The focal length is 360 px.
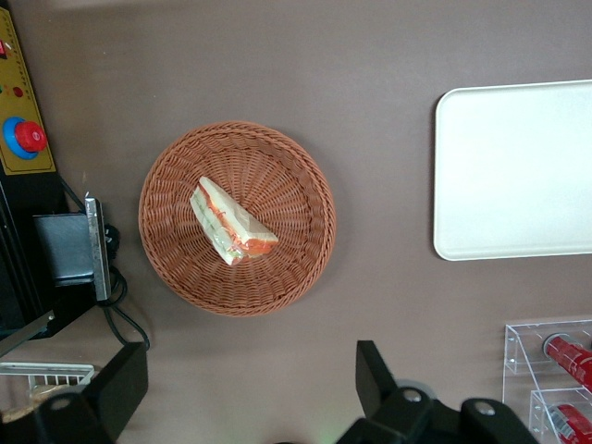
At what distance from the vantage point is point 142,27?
1.731ft

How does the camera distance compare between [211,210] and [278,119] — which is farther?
[278,119]

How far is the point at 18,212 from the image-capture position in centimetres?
48.3

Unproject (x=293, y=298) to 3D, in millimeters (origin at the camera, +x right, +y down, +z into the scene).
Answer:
(-8, 110, 553)

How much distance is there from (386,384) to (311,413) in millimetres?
616

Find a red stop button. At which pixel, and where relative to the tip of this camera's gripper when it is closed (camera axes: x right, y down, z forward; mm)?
(25, 138), offset (-362, -174, 324)

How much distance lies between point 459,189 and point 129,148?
52.4 centimetres

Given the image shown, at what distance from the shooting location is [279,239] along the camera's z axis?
22.60 inches

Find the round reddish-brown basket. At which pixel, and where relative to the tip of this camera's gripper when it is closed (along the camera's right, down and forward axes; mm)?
(296, 185), offset (9, -116, 392)

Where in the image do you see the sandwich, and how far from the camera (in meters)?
[229,222], 0.476 meters

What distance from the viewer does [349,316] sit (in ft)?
2.019

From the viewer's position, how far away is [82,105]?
553 millimetres

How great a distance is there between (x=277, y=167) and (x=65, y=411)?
475mm

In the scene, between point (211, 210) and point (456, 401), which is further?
point (456, 401)

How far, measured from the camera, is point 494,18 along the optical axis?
0.511 metres

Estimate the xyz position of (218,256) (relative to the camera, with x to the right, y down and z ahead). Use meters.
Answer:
(-0.130, 0.049, 0.584)

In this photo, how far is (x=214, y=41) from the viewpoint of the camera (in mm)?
528

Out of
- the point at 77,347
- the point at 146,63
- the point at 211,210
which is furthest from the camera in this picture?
the point at 77,347

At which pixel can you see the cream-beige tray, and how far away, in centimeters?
(518, 166), 55.2 centimeters

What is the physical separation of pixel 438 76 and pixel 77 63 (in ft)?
1.787

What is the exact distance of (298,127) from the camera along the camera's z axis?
55.1 centimetres
